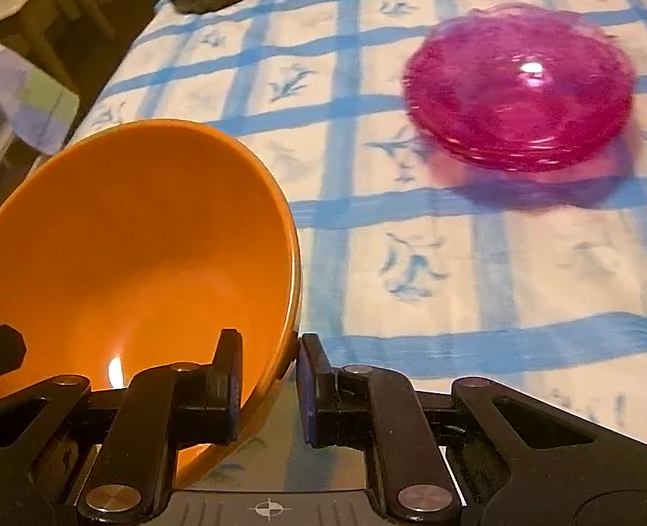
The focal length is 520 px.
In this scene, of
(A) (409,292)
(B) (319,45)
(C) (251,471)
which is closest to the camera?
(C) (251,471)

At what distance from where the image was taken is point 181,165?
0.19 metres

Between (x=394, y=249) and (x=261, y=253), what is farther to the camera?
(x=394, y=249)

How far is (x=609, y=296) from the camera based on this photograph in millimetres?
297

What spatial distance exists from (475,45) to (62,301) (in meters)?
0.37

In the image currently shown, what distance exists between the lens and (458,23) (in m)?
0.41

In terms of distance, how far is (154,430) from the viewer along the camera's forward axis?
0.07m

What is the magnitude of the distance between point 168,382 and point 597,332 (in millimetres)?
275

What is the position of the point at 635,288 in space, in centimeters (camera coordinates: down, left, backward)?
(1.9, -19.8, -29.4)

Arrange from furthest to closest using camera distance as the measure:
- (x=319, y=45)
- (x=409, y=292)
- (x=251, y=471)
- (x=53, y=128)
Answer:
(x=53, y=128) > (x=319, y=45) > (x=409, y=292) > (x=251, y=471)

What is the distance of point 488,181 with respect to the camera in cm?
37.0

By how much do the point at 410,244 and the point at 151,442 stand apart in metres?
0.30

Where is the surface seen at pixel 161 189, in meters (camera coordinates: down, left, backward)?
(-0.028, 0.061, -0.194)

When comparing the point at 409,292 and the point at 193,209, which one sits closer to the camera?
the point at 193,209

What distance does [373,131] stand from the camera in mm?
429

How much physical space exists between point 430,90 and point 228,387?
34.3 cm

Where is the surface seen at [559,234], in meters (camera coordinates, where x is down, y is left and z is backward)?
(-0.016, -0.158, -0.331)

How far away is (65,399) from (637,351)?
29.7 cm

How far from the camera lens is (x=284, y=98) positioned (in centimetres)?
48.7

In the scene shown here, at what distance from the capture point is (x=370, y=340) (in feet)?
1.07

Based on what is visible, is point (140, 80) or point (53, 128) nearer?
point (140, 80)

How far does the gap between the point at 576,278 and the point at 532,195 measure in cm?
7.2

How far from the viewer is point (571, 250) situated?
1.056 ft
